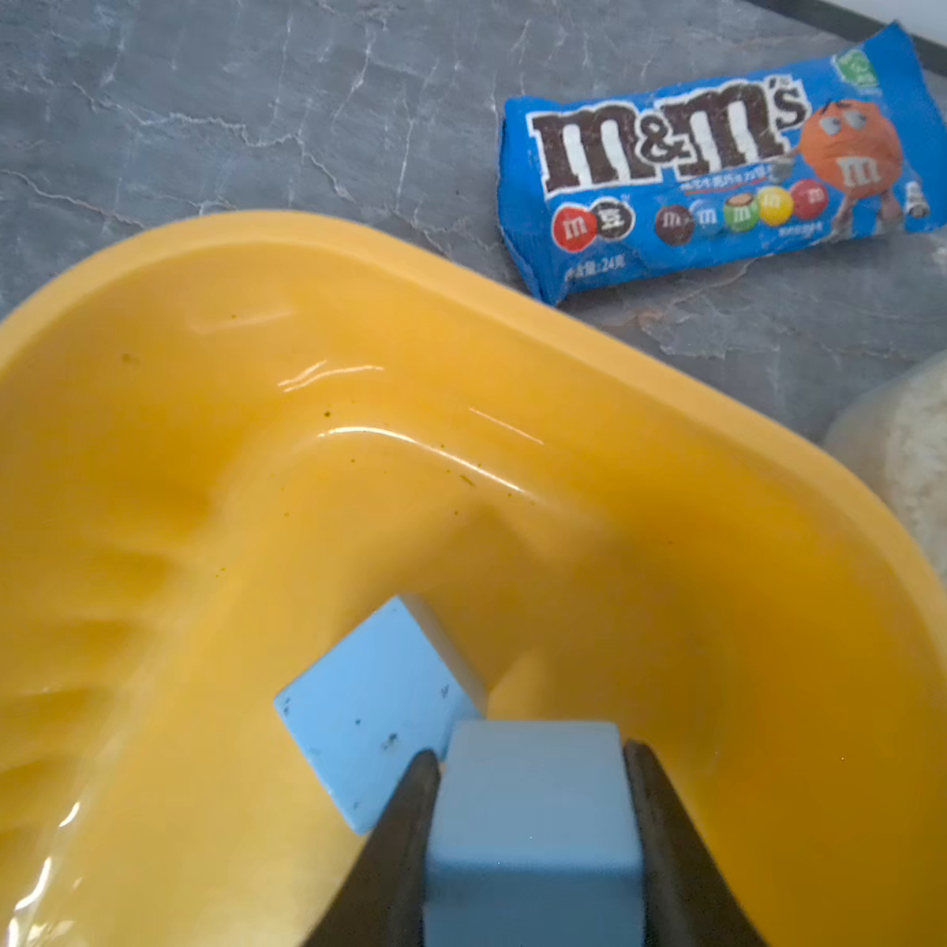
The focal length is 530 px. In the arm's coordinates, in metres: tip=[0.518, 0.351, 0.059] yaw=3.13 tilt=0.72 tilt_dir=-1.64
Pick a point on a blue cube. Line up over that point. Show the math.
Blue cube: at (532, 829)
Where the gripper would land: (531, 772)
Gap right in the image ≈ -0.001 m
Gap up in the image ≈ -0.003 m
Image right, in the arm's axes = (cos(yaw), sin(yaw)) = (cos(3.13), sin(3.13)) = (-1.000, 0.012)
Image up, in the arm's axes = (-sin(yaw), cos(yaw)) = (-0.012, -1.000)
Move = gap right × image right + gap up × image up = -0.001 × (-1.000, 0.012) + (-0.003) × (-0.012, -1.000) = (0.001, 0.003) m
Goal = tip + move = (0.518, 0.351) + (0.001, 0.003) = (0.519, 0.354) m
Distance to move = √(0.001² + 0.003²) = 0.003 m
Lined up already (within 0.02 m)? 0.003 < 0.02, so yes
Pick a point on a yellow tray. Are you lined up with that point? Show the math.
Yellow tray: at (33, 343)
Where the gripper would land: (531, 772)
Gap right in the image ≈ -0.078 m
Gap up in the image ≈ 0.062 m
Image right, in the arm's axes = (cos(yaw), sin(yaw)) = (cos(3.13), sin(3.13)) = (-1.000, 0.012)
Image up, in the arm's axes = (-sin(yaw), cos(yaw)) = (-0.012, -1.000)
Move = gap right × image right + gap up × image up = -0.078 × (-1.000, 0.012) + 0.062 × (-0.012, -1.000) = (0.077, -0.063) m
Goal = tip + move = (0.518, 0.351) + (0.077, -0.063) = (0.595, 0.288) m
Distance to move = √(0.077² + (-0.063)²) = 0.099 m
Lined up (within 0.02 m)? 0.099 ≥ 0.02, so no
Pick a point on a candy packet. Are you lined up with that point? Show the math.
Candy packet: at (729, 164)
Where the gripper would land: (531, 772)
Gap right in the image ≈ 0.058 m
Gap up in the image ≈ 0.144 m
Image right, in the arm's axes = (cos(yaw), sin(yaw)) = (cos(3.13), sin(3.13)) = (-1.000, 0.012)
Image up, in the arm's axes = (-sin(yaw), cos(yaw)) = (-0.012, -1.000)
Move = gap right × image right + gap up × image up = 0.058 × (-1.000, 0.012) + 0.144 × (-0.012, -1.000) = (-0.060, -0.143) m
Goal = tip + move = (0.518, 0.351) + (-0.060, -0.143) = (0.458, 0.208) m
Distance to move = √((-0.060)² + (-0.143)²) = 0.155 m
Lined up (within 0.02 m)? 0.155 ≥ 0.02, so no
